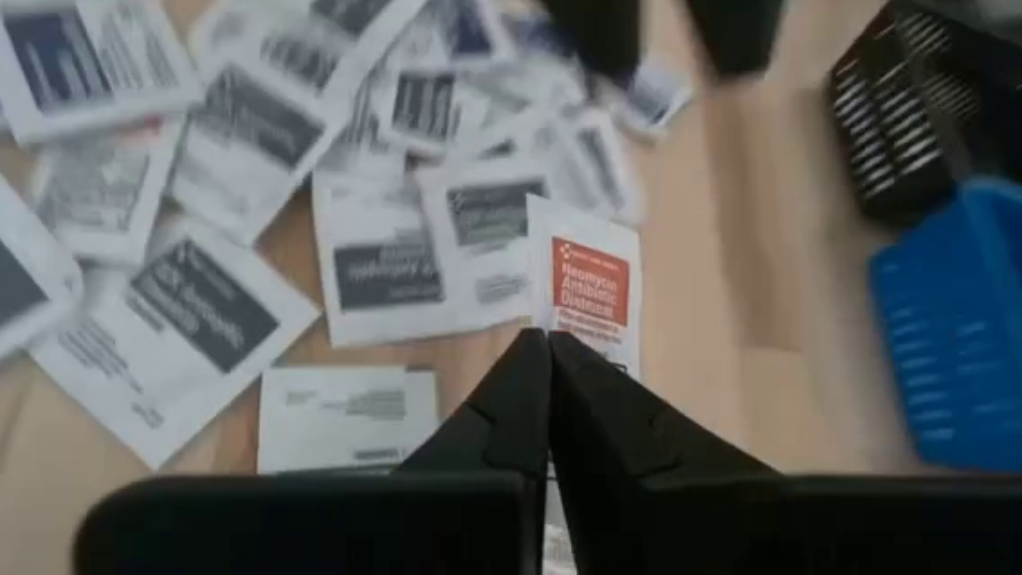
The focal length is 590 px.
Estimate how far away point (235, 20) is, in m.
0.197
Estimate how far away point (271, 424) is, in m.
0.156
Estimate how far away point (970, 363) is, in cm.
21.6
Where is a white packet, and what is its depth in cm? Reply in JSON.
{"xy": [188, 323], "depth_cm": 15.8}
